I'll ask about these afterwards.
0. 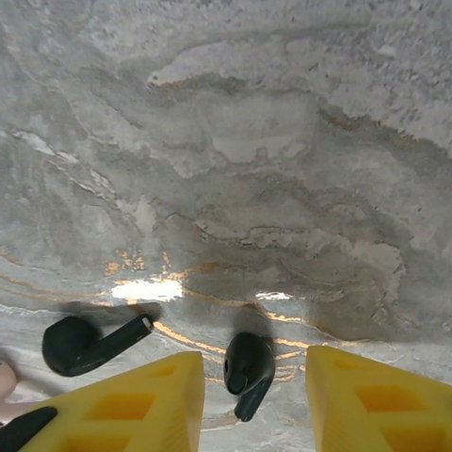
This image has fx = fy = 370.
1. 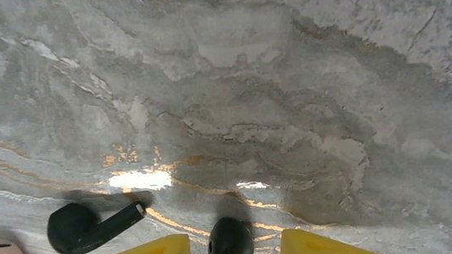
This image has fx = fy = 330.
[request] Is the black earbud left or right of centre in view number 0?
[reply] left
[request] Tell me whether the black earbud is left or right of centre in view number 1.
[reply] left
